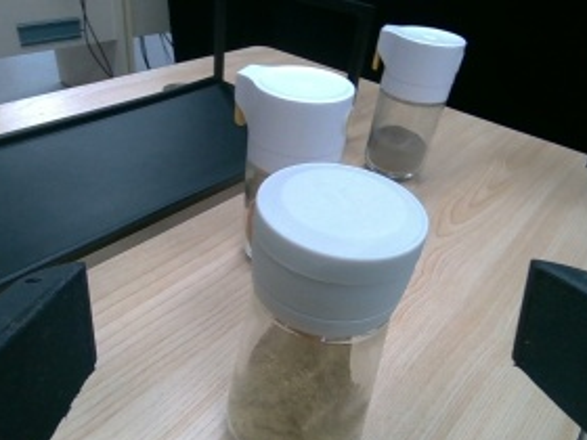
1. The round white flip-top lid seen at (340, 223): how wide?
The physical width of the round white flip-top lid seen at (340, 223) comes out to 5.8 cm.
